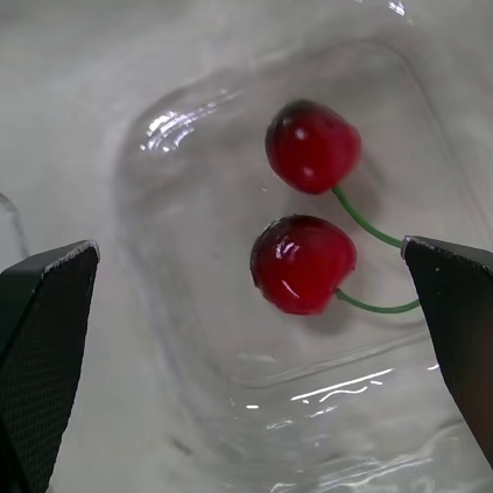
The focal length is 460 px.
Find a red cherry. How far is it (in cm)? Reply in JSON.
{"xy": [302, 256], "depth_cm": 14.7}
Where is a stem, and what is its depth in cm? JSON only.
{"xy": [349, 209], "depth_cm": 15.6}
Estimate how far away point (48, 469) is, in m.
0.071
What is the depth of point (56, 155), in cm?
18.9
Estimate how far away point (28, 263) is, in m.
0.080
